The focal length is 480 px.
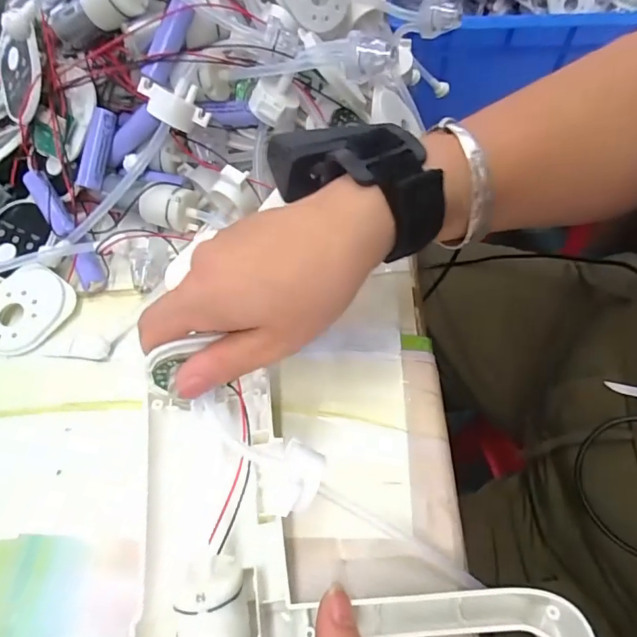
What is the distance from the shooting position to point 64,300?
0.972 feet

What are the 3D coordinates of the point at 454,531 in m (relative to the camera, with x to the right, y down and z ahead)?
(0.066, 0.103, 0.235)

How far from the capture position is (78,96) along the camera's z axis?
305 mm

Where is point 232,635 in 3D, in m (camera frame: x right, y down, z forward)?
(-0.033, 0.120, 0.183)

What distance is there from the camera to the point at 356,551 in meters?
0.23

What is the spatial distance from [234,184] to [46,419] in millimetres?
172

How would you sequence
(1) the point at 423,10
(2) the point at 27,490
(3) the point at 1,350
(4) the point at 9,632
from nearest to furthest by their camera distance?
1. (4) the point at 9,632
2. (2) the point at 27,490
3. (3) the point at 1,350
4. (1) the point at 423,10

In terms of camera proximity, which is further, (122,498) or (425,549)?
(122,498)

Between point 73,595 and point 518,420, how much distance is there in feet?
1.43

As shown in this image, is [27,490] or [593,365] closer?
[27,490]

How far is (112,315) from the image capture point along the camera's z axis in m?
0.30

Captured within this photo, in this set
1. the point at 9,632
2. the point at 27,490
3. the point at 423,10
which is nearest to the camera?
the point at 9,632

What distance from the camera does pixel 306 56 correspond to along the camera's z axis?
0.27 meters

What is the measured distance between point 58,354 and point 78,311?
0.03m

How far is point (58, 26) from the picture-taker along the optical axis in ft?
0.96

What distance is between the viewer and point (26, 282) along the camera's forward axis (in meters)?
0.30

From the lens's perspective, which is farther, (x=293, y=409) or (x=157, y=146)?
(x=157, y=146)

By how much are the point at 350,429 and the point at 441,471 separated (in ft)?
0.17

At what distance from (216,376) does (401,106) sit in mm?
259

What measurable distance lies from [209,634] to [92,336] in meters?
0.18

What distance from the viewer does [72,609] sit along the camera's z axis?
224 millimetres

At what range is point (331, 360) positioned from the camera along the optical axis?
27.7cm

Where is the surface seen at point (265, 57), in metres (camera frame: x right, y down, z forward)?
(-0.030, -0.147, 0.274)
